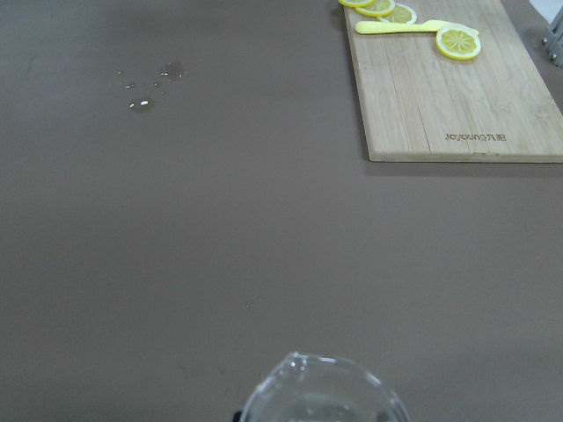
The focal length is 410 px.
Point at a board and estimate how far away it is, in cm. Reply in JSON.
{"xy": [433, 107], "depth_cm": 48.1}
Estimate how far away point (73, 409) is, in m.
0.310
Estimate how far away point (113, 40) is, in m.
0.553
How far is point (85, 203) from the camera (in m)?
0.410
